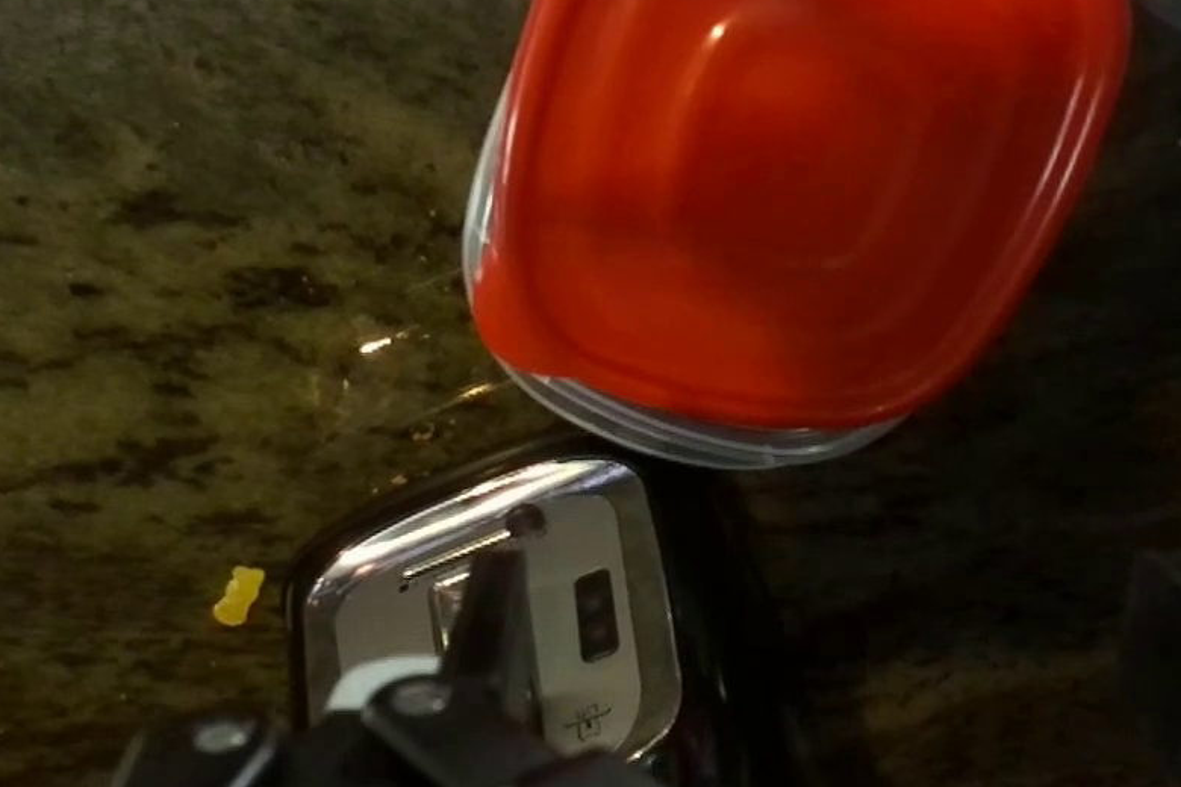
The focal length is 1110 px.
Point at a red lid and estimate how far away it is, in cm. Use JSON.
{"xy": [807, 97], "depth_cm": 28.4}
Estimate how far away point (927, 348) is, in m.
0.32
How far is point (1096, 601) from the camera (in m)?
0.54
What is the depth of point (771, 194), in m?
0.30
